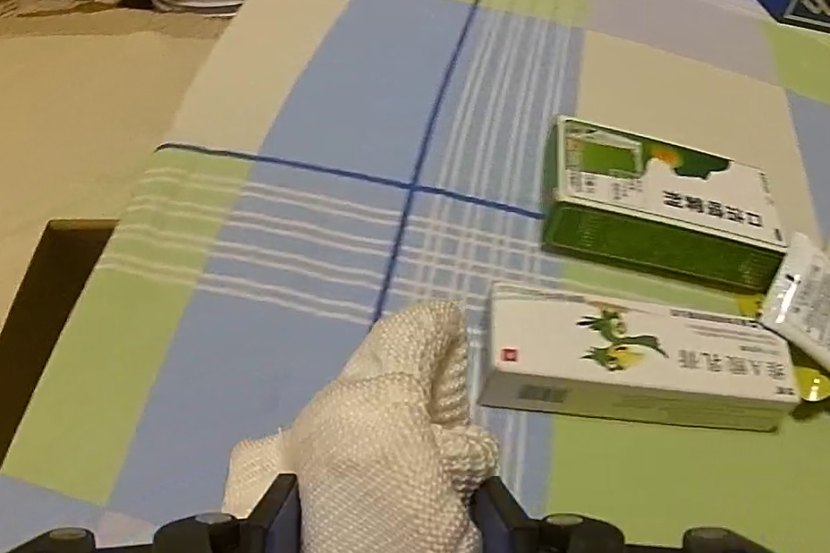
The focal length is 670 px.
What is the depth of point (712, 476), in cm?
23.3
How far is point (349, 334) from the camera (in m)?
0.258
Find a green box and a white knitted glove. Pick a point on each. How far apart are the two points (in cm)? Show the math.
Green box: at (623, 198), depth ~ 26.5 cm
White knitted glove: at (385, 453), depth ~ 12.9 cm
Gap across the image ~ 12.6 cm
Depth gap = 26.5 - 12.9 = 13.6 cm
Straight-line distance = sqrt(gap across the image**2 + depth gap**2) = sqrt(12.6**2 + 13.6**2) = 18.5 cm
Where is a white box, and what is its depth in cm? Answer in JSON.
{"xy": [588, 355], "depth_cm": 22.9}
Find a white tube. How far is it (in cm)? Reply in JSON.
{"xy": [812, 307], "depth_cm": 23.7}
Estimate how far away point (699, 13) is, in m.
0.417
